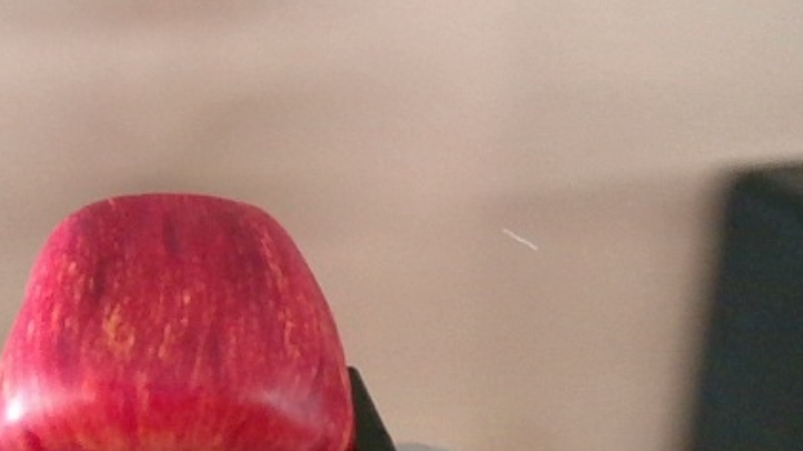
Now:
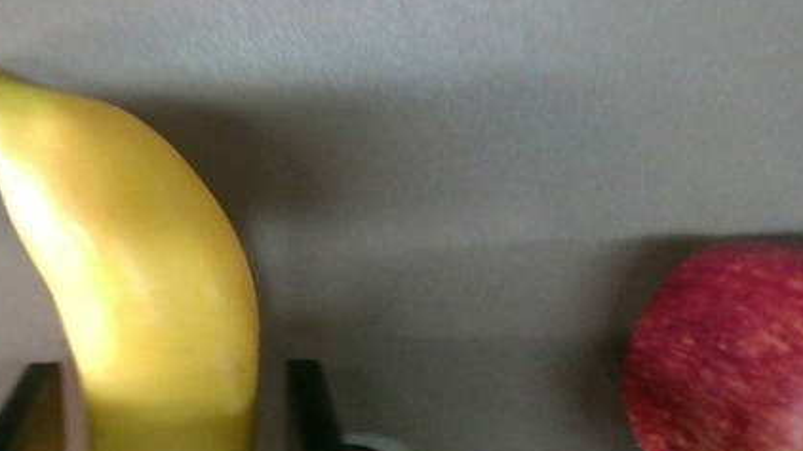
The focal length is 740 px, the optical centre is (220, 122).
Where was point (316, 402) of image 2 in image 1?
on the gripper
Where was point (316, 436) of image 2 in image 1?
on the gripper
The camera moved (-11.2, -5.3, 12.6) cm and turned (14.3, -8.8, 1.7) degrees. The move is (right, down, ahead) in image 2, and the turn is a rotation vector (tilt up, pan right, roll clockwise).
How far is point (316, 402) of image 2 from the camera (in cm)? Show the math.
Same point in image 1: it moves with the camera, so can't triangulate
Depth: about 13.8 cm
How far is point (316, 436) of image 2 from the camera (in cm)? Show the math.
Same point in image 1: it moves with the camera, so can't triangulate
Depth: about 12.6 cm
